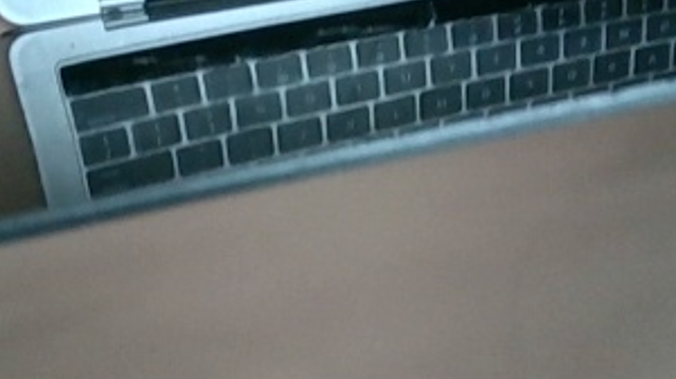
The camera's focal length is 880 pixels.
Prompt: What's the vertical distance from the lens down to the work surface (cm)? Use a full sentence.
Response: The lens's height over the work surface is 31.1 cm.

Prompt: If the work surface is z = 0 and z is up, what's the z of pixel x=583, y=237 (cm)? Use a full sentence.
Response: Pixel x=583, y=237 is 0.0 cm above the work surface.

